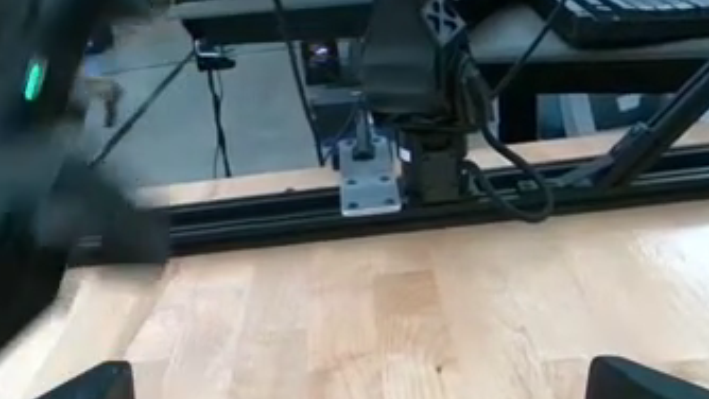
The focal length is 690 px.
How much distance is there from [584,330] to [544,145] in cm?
32.0

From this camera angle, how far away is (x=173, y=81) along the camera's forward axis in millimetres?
4911

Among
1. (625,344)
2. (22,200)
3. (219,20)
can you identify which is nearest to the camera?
(22,200)

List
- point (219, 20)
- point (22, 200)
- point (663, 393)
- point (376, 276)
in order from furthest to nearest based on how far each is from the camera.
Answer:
point (219, 20)
point (376, 276)
point (22, 200)
point (663, 393)

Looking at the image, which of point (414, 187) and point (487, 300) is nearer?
point (487, 300)

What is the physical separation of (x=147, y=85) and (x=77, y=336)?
458.4cm

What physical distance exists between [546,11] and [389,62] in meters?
0.481

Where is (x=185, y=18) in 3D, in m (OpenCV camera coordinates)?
(-0.253, -0.269, 1.031)

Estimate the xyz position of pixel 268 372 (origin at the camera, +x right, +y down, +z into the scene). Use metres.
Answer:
(-0.055, 0.110, 0.426)

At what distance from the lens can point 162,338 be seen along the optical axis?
47.2 cm

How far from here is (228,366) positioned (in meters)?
0.435

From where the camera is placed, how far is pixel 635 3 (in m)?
0.804

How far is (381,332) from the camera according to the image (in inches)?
17.87

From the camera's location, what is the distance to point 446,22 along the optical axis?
1.791 ft

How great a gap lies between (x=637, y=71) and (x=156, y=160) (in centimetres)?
295.2

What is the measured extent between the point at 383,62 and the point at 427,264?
0.158 m

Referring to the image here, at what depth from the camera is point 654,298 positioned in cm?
45.9

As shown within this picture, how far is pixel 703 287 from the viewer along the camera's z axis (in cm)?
46.4

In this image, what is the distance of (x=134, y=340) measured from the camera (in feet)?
1.558

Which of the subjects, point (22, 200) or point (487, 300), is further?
point (487, 300)

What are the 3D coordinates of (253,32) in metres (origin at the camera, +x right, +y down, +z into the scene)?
(-0.149, -0.241, 1.017)

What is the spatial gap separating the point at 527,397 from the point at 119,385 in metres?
0.324
